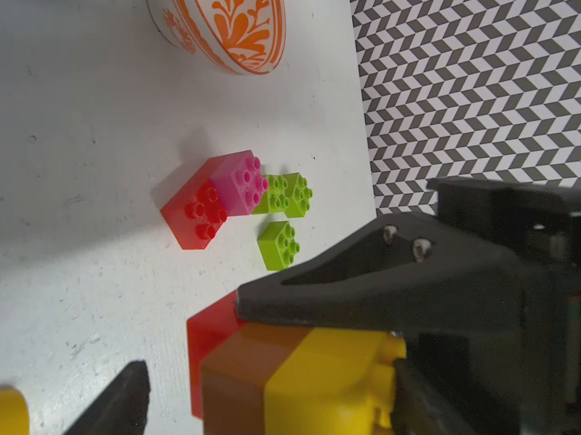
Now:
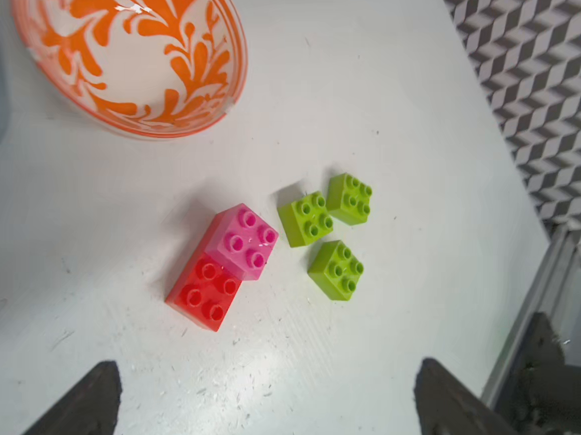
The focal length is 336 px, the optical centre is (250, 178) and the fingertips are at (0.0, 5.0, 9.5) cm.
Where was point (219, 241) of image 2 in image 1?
[232, 170]
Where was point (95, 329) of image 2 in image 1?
[102, 205]
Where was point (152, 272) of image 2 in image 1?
[157, 180]
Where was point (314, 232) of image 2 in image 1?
[276, 205]
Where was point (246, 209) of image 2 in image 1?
[252, 156]
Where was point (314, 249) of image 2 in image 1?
[264, 224]
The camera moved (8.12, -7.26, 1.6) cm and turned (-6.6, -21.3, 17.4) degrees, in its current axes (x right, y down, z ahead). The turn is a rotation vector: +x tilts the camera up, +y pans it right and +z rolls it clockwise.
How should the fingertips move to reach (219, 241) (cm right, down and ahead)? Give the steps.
In image 1: (232, 170)
Lens distortion: small
Corrected for the turn = (232, 170) rotated by (6.6, 21.3, -17.4) degrees = (351, 116)
Parallax in x = 351 − 219 = 132 px
Pixels from centre = 351 − 250 = 101 px
Depth = (focal length × move right − pixels from centre × move ahead) ÷ parallax = (336 × 8.12 − 101 × 1.6) ÷ 132 = (2728.32 − 161.6) ÷ 132 = 2566.72 ÷ 132 = 19.4 cm
Right of the camera ≈ -1.8 cm
Down from the camera ≈ 3.4 cm
From the fingertips = (right, down, depth) − fingertips = (-1.8, 3.4, 19.4) − (0.0, 5.0, 9.5) = (-1.8, -1.6, 9.9) cm
Is that point where the fingertips would close? no
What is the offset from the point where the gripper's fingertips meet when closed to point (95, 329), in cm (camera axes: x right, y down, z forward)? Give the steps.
In image 1: (102, 205)
Lens distortion: small
Corrected for the turn = (102, 205) rotated by (6.6, 21.3, -17.4) degrees = (242, 187)
Parallax in x = 242 − 95 = 147 px
Pixels from centre = 242 − 250 = -8 px
Depth = (focal length × move right − pixels from centre × move ahead) ÷ parallax = (336 × 8.12 − (-8) × 1.6) ÷ 147 = (2728.32 − (-12.8)) ÷ 147 = 2741.12 ÷ 147 = 18.6 cm
Right of the camera ≈ -8.7 cm
Down from the camera ≈ 7.9 cm
From the fingertips = (right, down, depth) − fingertips = (-8.7, 7.9, 18.6) − (0.0, 5.0, 9.5) = (-8.7, 2.9, 9.1) cm
Is that point where the fingertips would close? no
